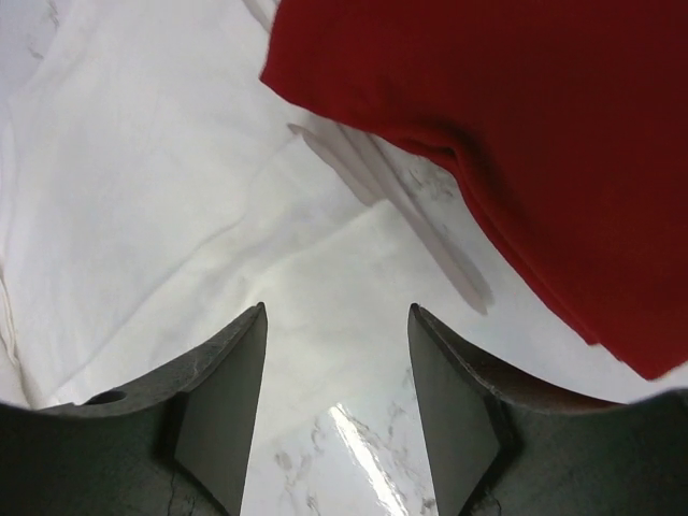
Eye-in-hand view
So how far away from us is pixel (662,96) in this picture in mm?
Roughly 135 millimetres.

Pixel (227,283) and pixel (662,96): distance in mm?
Roughly 231 millimetres.

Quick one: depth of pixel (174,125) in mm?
Roughly 269 millimetres.

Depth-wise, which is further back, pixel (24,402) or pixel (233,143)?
Pixel (24,402).

